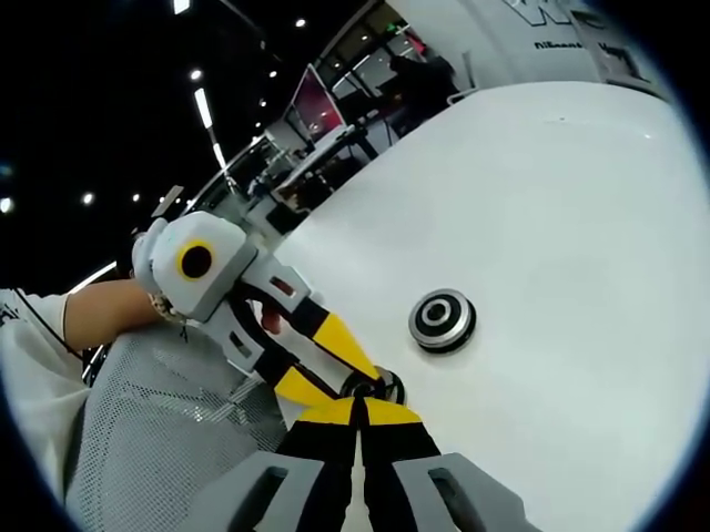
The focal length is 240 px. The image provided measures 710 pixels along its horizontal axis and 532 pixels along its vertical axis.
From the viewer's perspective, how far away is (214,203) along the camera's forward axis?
396.3 centimetres

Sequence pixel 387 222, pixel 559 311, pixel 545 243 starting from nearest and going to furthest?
1. pixel 559 311
2. pixel 545 243
3. pixel 387 222

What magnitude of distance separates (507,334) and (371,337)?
0.11m

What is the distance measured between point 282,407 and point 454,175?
35.2 cm

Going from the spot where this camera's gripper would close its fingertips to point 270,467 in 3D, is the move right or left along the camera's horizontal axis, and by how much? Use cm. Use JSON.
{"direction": "left", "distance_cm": 2.9}

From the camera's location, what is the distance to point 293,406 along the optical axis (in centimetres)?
18.6

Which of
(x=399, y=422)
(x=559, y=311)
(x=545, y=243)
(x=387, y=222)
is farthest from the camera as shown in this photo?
(x=387, y=222)

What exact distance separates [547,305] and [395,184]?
1.084 feet

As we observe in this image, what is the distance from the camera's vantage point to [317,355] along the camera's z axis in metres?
0.21

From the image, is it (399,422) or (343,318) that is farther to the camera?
(343,318)

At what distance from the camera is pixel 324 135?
26.50 inches

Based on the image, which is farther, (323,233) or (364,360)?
(323,233)

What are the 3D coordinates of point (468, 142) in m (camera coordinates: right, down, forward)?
(0.204, -0.260, 0.342)

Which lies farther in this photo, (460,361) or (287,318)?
(287,318)

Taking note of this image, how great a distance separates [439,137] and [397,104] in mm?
1707

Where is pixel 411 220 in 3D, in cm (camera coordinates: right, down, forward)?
(6.4, -7.6, 27.3)

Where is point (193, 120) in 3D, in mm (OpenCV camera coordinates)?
(-2392, -2370, 2154)

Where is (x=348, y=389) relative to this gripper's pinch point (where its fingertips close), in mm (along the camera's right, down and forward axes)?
(-10, 9, 19)

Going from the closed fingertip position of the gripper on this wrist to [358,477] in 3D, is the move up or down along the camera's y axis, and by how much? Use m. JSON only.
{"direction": "down", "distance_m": 0.062}

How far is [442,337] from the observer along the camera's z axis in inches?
5.19

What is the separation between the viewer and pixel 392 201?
34.4cm

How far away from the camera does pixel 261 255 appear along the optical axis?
6.52 inches

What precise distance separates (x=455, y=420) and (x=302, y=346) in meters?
0.17

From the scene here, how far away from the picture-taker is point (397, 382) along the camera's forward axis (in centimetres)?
13.8

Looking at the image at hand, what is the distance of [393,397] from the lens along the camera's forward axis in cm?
13.1

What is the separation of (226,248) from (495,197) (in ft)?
0.82

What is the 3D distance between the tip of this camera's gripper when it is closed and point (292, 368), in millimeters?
48
